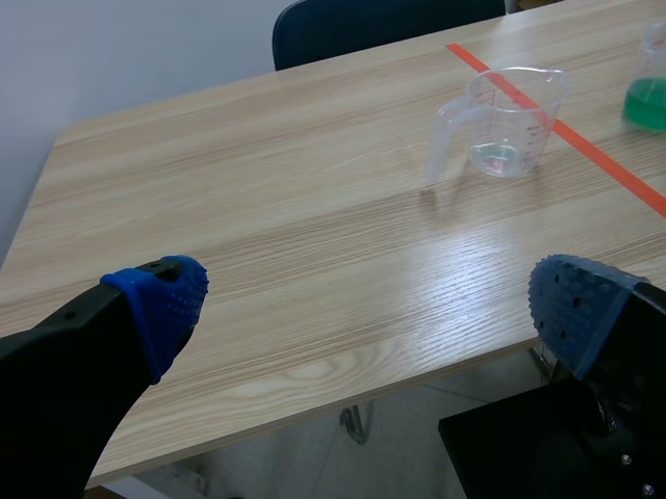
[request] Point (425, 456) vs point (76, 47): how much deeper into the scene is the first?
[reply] about 30cm
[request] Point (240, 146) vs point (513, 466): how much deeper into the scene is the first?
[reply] about 10cm
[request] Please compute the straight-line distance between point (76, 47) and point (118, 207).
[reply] about 34cm
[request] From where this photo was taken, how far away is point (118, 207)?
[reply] about 49cm
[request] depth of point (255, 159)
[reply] about 52cm
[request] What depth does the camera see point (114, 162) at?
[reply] about 56cm
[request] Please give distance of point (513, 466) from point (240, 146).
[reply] about 51cm
